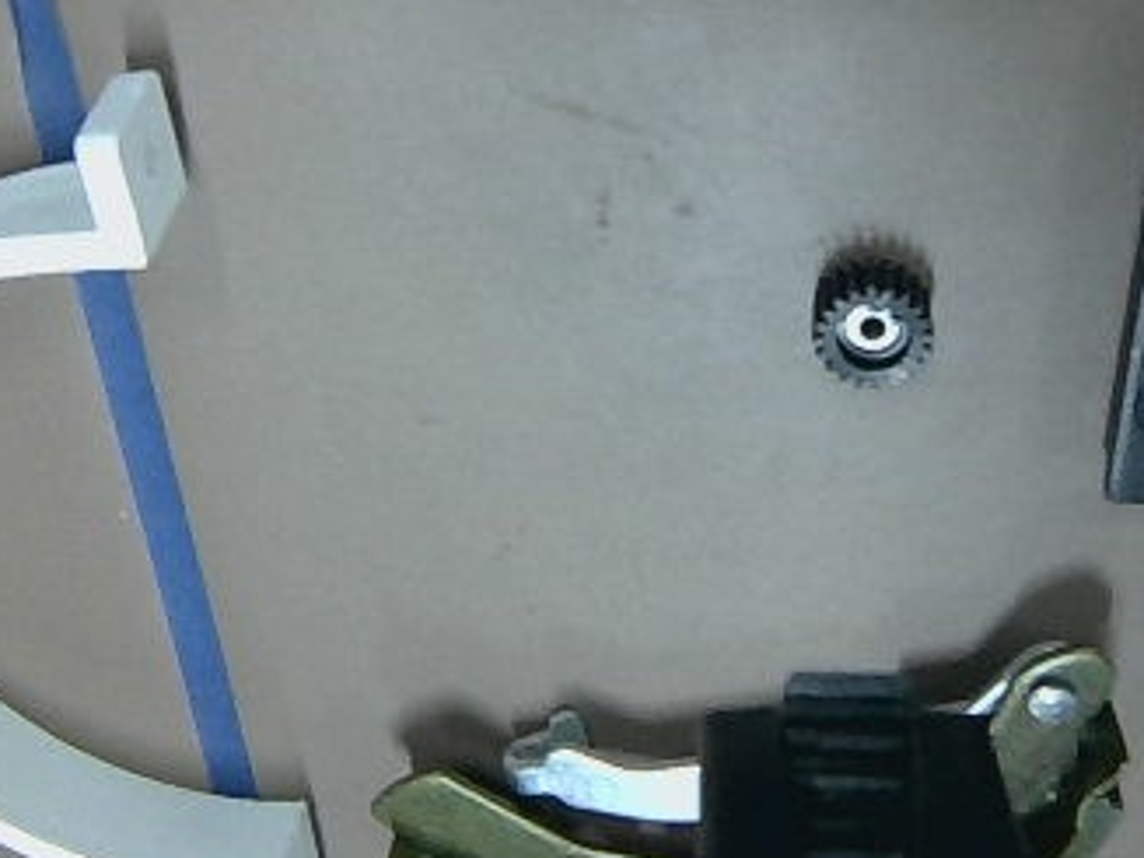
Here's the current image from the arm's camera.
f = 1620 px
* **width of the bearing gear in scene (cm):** 2.1
